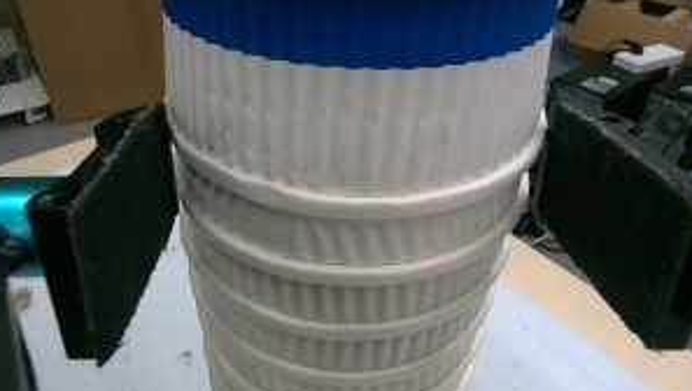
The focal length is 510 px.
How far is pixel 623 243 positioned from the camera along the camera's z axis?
0.087 metres

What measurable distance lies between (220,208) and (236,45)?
0.089 feet

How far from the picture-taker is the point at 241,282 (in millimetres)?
85

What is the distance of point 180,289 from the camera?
1.378 ft

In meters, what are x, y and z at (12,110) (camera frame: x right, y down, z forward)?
(-1.172, -0.298, 1.691)

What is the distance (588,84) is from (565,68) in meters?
1.094

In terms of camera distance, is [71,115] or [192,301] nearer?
[192,301]

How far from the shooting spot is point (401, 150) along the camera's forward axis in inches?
2.64

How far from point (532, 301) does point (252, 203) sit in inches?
16.07

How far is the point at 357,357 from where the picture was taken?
0.295ft

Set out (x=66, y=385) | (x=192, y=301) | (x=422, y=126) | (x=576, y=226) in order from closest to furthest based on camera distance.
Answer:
(x=422, y=126), (x=576, y=226), (x=66, y=385), (x=192, y=301)

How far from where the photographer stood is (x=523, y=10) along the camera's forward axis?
0.210 feet

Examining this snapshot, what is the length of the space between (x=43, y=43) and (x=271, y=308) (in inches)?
73.99

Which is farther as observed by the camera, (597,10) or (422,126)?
(597,10)

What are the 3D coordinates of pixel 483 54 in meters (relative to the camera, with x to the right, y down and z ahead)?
(0.017, -0.018, 0.064)

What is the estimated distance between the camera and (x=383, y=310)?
0.272 feet

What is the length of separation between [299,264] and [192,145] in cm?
2.5

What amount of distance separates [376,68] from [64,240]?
0.048m

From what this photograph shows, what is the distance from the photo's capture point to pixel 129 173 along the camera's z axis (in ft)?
0.268

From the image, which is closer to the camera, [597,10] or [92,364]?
[92,364]

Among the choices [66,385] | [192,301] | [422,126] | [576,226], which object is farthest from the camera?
[192,301]

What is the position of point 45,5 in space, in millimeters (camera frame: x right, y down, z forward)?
(-966, -609, 1528)

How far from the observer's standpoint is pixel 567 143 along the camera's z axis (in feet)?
0.328
